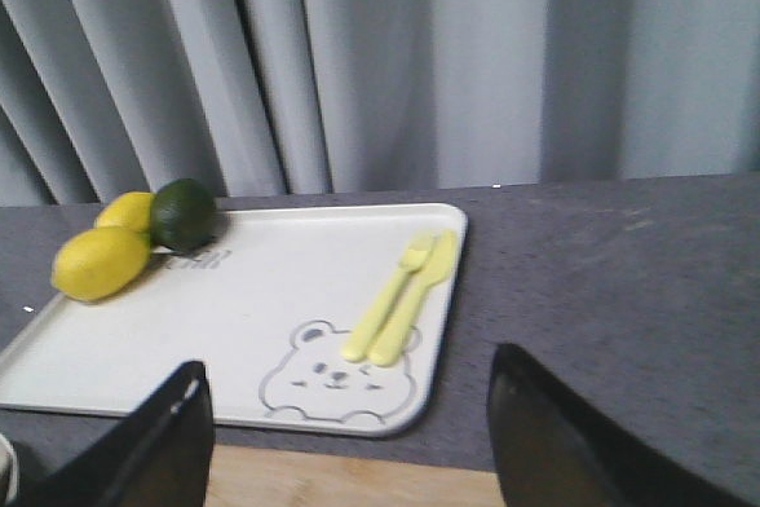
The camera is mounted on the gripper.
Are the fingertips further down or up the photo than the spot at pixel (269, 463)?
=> up
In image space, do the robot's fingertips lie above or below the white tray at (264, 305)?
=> below
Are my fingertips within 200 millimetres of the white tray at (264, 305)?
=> no
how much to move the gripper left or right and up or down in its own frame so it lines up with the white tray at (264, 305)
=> left 74 millimetres, then down 188 millimetres
